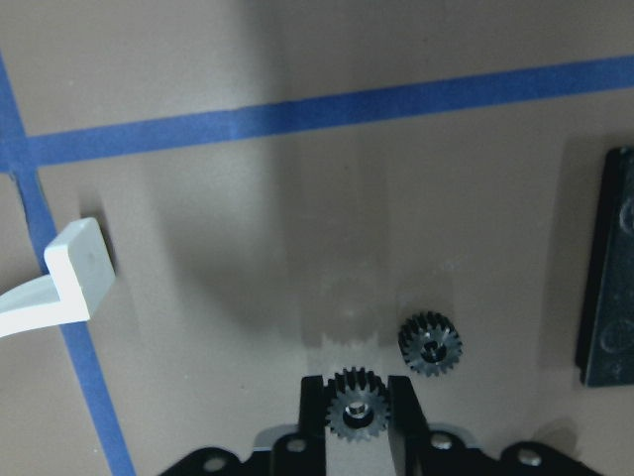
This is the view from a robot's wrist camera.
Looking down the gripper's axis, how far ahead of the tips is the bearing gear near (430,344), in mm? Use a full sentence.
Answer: In the pointing direction, the distance still to close between the jaws and the bearing gear near (430,344) is 11 mm.
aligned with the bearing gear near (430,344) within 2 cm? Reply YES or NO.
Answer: NO
